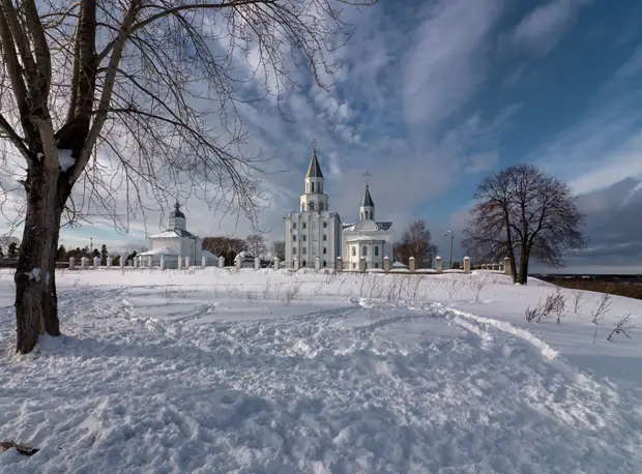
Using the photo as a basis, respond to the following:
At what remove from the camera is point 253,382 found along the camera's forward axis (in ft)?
10.7

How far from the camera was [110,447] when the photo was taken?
2189 mm

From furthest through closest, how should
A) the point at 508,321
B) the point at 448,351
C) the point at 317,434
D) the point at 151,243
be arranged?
the point at 151,243 → the point at 508,321 → the point at 448,351 → the point at 317,434

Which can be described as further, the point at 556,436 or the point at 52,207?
the point at 52,207

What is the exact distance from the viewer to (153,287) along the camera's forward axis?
12711 millimetres

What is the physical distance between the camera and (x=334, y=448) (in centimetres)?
231

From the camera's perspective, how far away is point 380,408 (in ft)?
9.34

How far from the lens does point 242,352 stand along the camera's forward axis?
414cm

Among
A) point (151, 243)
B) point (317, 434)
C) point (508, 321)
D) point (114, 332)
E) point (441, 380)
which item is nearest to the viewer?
point (317, 434)

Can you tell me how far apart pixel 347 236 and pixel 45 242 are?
170 feet

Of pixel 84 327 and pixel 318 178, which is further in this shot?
pixel 318 178

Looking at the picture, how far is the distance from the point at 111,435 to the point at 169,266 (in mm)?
44434

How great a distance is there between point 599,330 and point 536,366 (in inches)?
104

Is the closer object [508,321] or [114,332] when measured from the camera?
[114,332]

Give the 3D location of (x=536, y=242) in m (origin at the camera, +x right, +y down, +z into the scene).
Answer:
(14.79, 0.39, 22.53)

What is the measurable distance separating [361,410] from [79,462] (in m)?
2.00

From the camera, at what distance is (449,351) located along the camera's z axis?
164 inches

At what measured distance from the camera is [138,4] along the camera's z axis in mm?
4570

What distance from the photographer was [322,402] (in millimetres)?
2912

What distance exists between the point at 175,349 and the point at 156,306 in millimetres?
3249

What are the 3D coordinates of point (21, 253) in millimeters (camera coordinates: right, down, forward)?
(-3885, 208, 4262)

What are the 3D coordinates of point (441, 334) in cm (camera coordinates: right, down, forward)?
(176, 143, 480)

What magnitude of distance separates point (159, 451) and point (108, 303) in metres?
6.96
